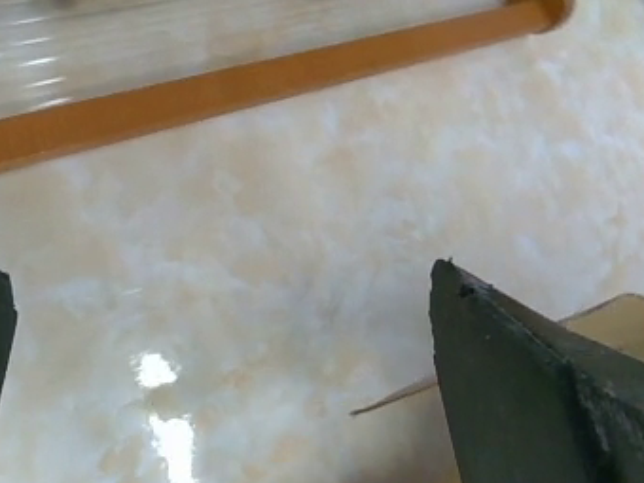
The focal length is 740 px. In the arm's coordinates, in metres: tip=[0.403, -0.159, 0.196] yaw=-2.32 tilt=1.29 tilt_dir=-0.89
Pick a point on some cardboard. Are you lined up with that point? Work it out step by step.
Cardboard: pixel (633, 322)
Going straight down, the gripper lands at: (31, 386)
Offset right in the image ≈ 0.182 m
Offset up in the image ≈ 0.016 m
Image right, in the arm's axes = (cos(yaw), sin(yaw)) = (cos(-2.32), sin(-2.32)) = (-0.681, -0.732)
Image up, in the arm's axes = (-sin(yaw), cos(yaw)) = (0.732, -0.681)
Move = offset right × image right + offset up × image up = 0.182 × (-0.681, -0.732) + 0.016 × (0.732, -0.681) = (-0.112, -0.144) m
Goal = tip + move = (0.403, -0.159) + (-0.112, -0.144) = (0.291, -0.303) m
Distance to move = √((-0.112)² + (-0.144)²) = 0.182 m
Lined up (within 0.02 m)? 0.182 ≥ 0.02, so no
